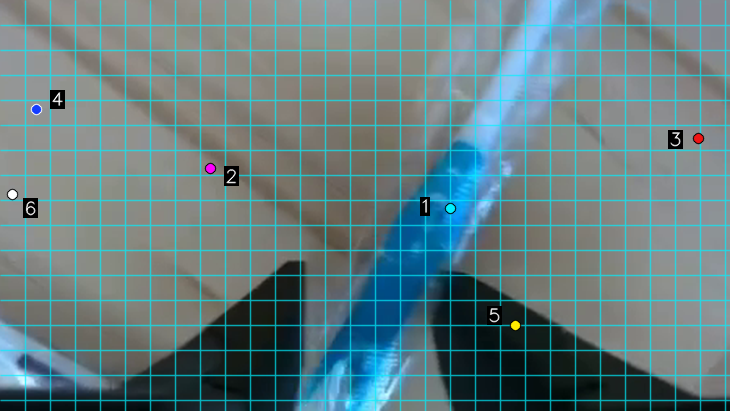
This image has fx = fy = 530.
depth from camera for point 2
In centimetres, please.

Point 2 sits about 11.0 cm away.

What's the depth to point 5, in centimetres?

It's about 7.9 cm away.

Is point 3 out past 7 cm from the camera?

Yes

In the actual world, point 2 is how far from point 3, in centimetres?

My estimate is 9.9 cm.

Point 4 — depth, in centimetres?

Around 10.7 cm.

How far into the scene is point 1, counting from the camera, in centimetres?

9.4 cm from the camera.

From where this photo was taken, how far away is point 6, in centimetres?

About 11.0 cm.

